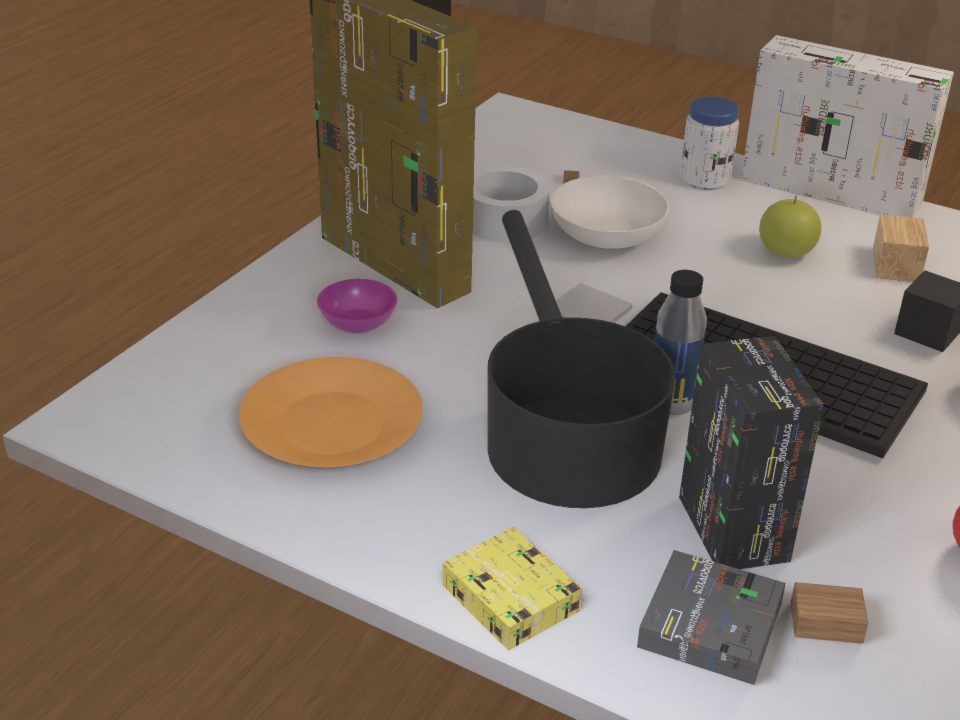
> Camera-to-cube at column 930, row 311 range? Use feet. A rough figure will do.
5
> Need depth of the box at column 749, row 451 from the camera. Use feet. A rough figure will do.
3
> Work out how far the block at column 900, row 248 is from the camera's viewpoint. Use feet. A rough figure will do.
5
